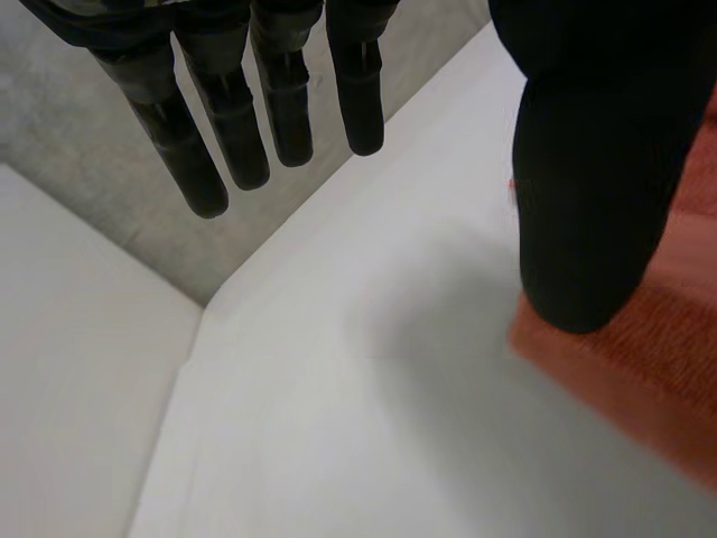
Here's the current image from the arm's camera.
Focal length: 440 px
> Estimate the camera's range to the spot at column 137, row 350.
47.7 cm.
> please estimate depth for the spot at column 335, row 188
The camera is 55.9 cm from the spot at column 335, row 188.
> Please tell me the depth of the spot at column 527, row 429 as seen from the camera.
16.0 cm, roughly.
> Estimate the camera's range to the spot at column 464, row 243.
Roughly 26.5 cm from the viewpoint.
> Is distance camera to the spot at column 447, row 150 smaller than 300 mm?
No.
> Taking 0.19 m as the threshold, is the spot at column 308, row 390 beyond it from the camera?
Yes.
